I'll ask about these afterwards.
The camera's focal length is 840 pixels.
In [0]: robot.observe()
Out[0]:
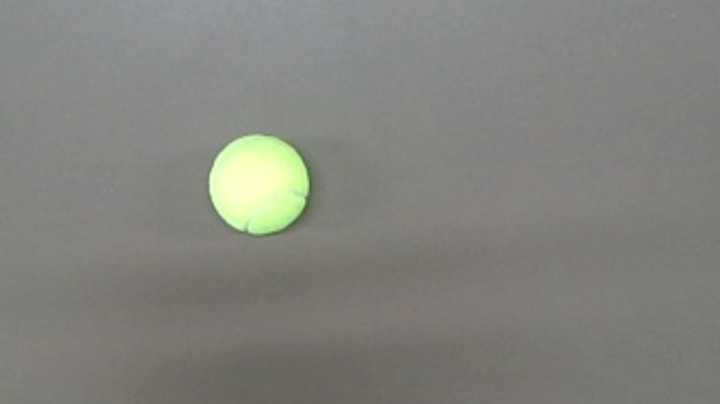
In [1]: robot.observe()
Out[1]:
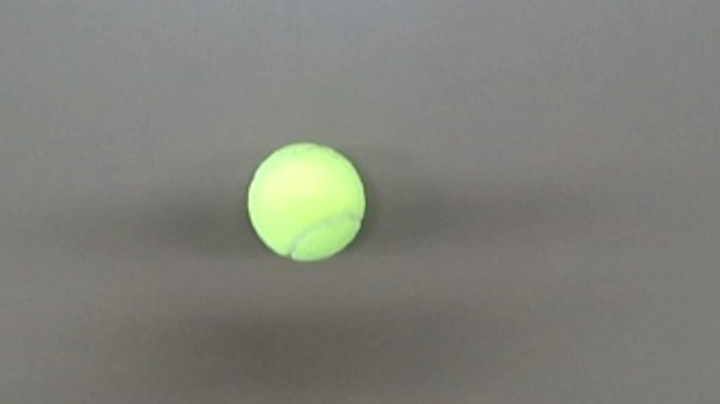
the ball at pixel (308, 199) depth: 0.458 meters.
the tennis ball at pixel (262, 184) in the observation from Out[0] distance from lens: 0.546 meters.
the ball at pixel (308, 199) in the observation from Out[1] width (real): 0.066 meters.
